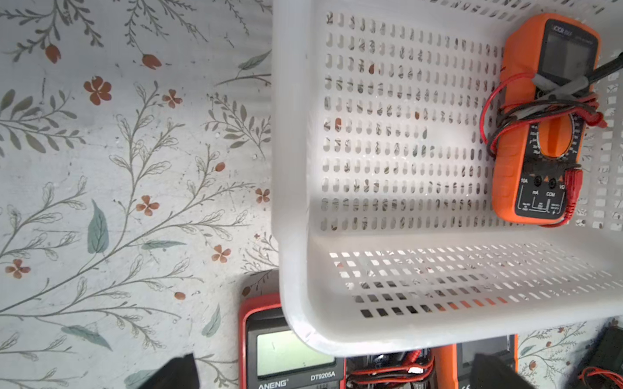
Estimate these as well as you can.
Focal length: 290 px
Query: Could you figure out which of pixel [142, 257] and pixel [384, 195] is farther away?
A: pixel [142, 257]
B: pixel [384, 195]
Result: B
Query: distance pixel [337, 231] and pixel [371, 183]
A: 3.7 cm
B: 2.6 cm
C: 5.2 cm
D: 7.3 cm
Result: C
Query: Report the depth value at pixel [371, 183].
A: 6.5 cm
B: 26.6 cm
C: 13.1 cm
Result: B
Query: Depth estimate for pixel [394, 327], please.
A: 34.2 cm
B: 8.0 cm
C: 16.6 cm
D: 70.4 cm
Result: C
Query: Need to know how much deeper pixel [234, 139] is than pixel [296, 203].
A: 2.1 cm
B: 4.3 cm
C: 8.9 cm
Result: C
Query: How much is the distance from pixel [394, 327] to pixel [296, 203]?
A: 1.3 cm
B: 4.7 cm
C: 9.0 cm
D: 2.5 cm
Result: C
